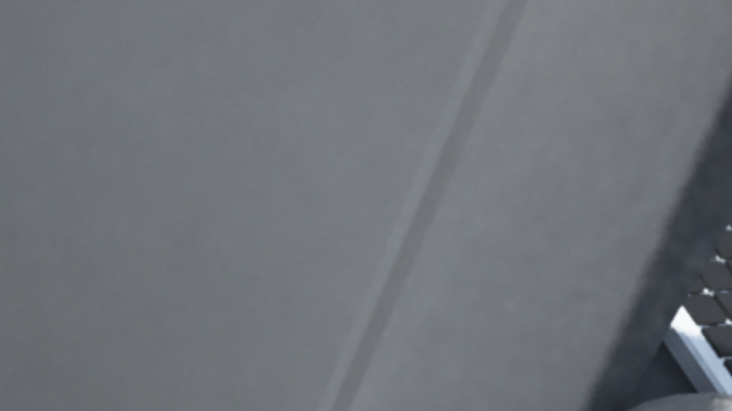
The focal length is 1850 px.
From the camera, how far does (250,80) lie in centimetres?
33.5

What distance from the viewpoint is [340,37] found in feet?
1.048

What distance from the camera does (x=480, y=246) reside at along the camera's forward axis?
375 millimetres

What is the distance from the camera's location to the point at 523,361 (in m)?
0.488

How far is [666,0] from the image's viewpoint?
384mm

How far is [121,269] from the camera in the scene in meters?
0.375

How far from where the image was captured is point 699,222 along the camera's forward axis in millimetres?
599

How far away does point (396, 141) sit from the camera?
32.2cm
